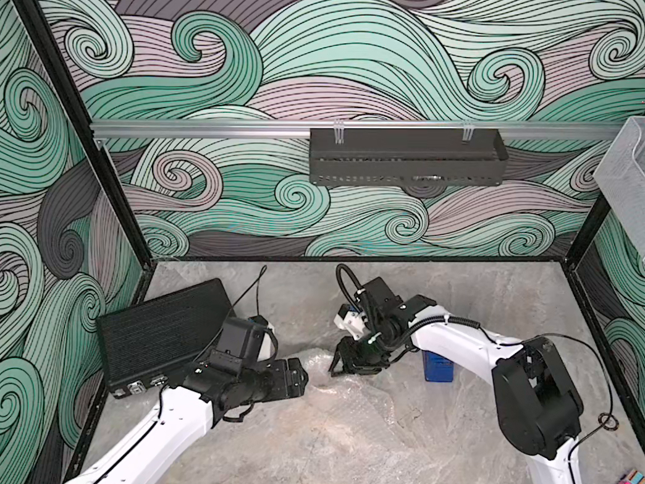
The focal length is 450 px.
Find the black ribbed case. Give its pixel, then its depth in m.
(145, 345), 0.984 m
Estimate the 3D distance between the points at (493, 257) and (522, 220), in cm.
13.3
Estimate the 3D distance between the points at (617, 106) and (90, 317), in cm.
124.0
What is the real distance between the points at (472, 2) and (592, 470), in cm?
90.3
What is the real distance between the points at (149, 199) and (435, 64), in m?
0.752
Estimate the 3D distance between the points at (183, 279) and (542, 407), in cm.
93.8
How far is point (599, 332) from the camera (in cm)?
114.4
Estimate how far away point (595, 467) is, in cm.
87.2
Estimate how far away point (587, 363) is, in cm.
102.6
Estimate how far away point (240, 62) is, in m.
0.886
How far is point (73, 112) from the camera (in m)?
0.931
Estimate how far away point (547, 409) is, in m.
0.561
